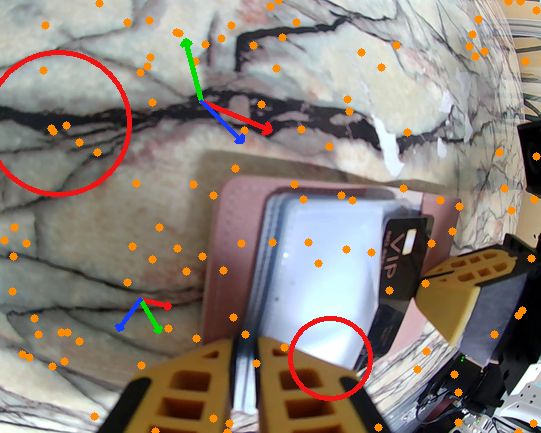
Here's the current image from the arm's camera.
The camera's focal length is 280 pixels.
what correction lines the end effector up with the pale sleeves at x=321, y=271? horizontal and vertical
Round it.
Right 3 centimeters, up 2 centimeters.

